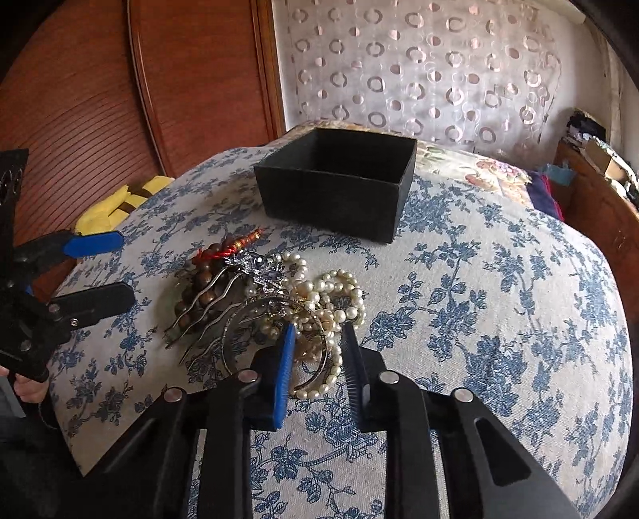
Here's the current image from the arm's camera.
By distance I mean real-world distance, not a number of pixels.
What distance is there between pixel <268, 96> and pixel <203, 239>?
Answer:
about 129.2 centimetres
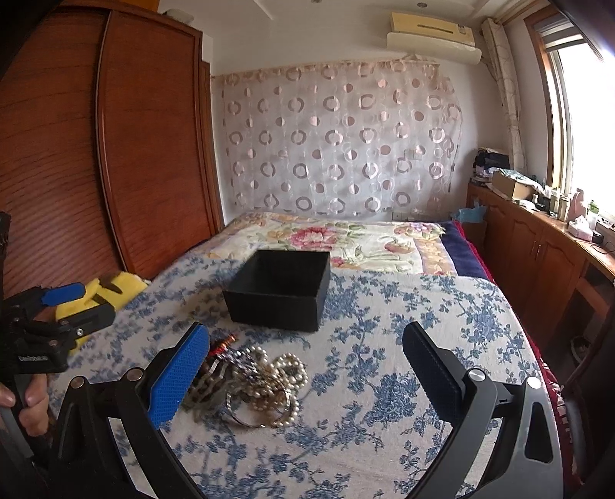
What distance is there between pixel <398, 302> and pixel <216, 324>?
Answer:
about 27.2 centimetres
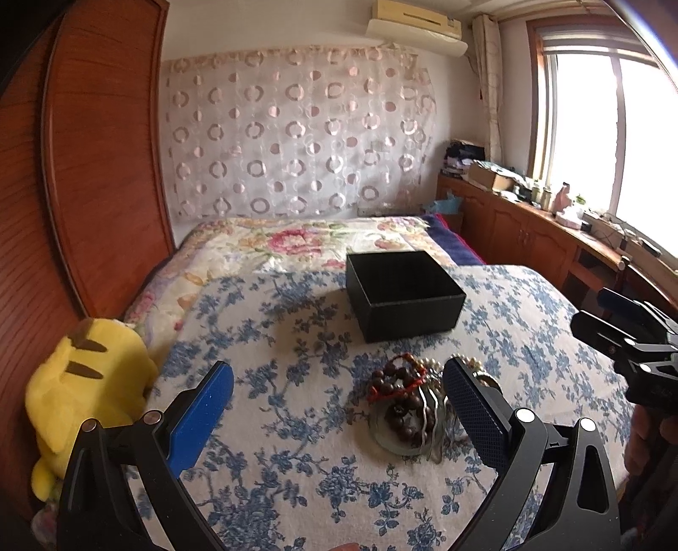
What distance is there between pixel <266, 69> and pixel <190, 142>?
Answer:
about 84.1 centimetres
